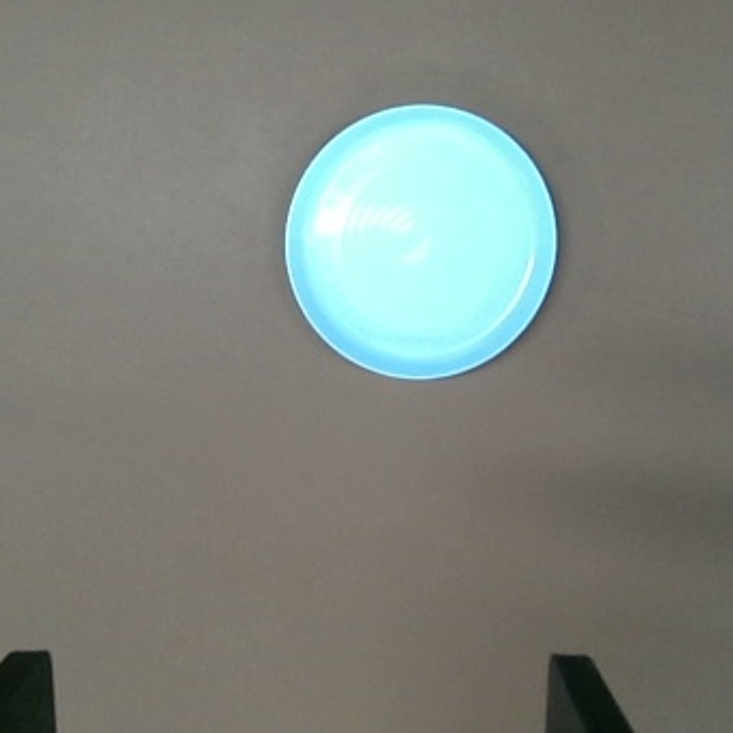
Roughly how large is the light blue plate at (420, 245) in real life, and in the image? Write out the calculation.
True span ~ 18.7 cm
Opposite edges: (359, 365), (482, 119)
Span in the image = sqrt((482 - 359)**2 + (365 - 119)**2) = 275 px
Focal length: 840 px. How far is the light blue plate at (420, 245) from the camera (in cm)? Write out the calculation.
Depth = focal length * true span / span in the image = 840 * 18.7 / 275 = 57.1 cm
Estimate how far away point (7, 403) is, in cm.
65.7
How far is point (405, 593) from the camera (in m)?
0.628
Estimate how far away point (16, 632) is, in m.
0.683
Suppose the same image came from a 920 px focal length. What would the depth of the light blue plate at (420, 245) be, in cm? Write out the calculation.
Depth = focal length * true span / span in the image = 920 * 18.7 / 275 = 62.6 cm
